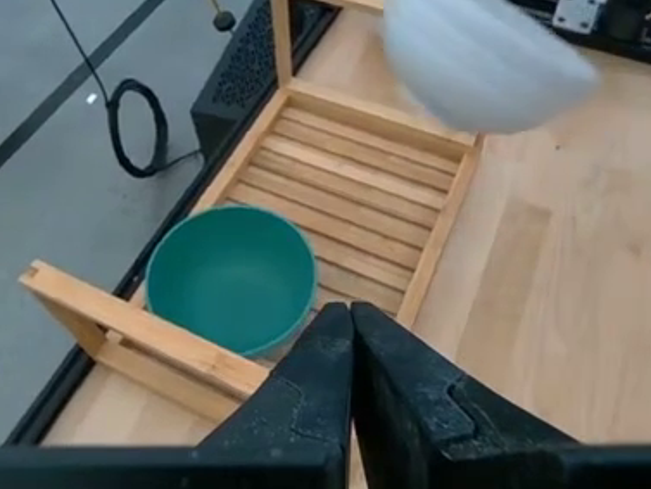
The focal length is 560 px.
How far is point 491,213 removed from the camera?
61.2 centimetres

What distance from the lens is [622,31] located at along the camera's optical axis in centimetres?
72.6

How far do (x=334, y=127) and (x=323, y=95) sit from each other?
39mm

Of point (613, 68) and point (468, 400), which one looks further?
point (613, 68)

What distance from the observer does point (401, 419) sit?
0.069 meters

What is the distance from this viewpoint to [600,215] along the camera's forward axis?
2.004 feet

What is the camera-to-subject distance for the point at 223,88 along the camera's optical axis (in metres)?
1.096

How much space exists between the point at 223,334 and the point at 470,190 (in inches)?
12.30

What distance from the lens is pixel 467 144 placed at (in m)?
0.633

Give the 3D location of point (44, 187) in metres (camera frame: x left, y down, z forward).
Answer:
(0.859, -0.174, 1.661)

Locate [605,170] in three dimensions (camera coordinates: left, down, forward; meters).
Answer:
(-0.318, -0.085, 0.643)

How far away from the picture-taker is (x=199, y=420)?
491 millimetres

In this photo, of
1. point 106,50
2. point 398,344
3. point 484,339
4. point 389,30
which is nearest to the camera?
point 398,344

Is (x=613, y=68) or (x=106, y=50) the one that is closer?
(x=613, y=68)

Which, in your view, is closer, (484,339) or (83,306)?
(83,306)

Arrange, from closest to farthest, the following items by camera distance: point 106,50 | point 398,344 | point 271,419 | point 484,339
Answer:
point 271,419 → point 398,344 → point 484,339 → point 106,50

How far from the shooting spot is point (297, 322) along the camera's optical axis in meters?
0.487

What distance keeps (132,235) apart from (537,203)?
1234mm

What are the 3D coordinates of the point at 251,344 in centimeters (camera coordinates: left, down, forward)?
(6.8, 9.1, 50.9)

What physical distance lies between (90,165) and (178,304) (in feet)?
4.488

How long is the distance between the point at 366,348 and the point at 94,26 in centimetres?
232.1

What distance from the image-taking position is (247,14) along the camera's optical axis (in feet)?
3.992

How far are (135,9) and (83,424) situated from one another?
201.1 cm
